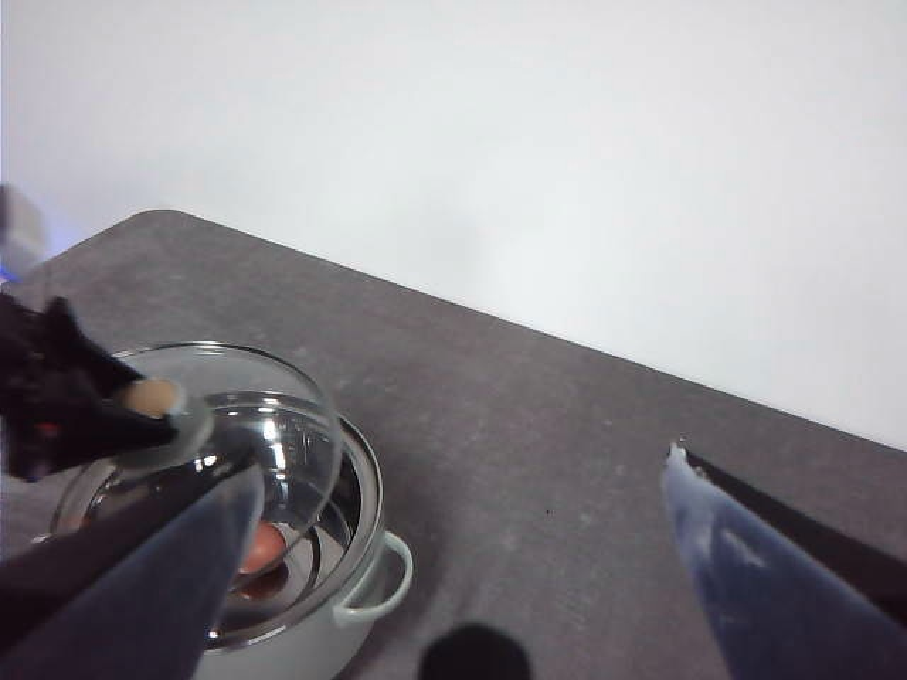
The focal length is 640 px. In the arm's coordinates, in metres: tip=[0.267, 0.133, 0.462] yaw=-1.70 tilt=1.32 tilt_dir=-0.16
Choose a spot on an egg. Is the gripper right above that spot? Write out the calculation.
Egg: at (269, 544)
Going straight down, the gripper lands: below the picture
Offset right in the picture ≈ -0.102 m
Offset up in the picture ≈ 0.213 m
Picture right, in the arm's axes = (cos(yaw), sin(yaw)) = (cos(-1.70), sin(-1.70)) = (-0.129, -0.992)
Picture up, in the arm's axes = (-sin(yaw), cos(yaw)) = (0.992, -0.129)
Move = offset right × picture right + offset up × picture up = -0.102 × (-0.129, -0.992) + 0.213 × (0.992, -0.129) = (0.224, 0.074) m
New position = tip + move = (0.267, 0.133) + (0.224, 0.074) = (0.491, 0.207) m
Length of the move = √(0.224² + 0.074²) = 0.236 m
Lined up (within 0.02 m)? 0.236 ≥ 0.02, so no
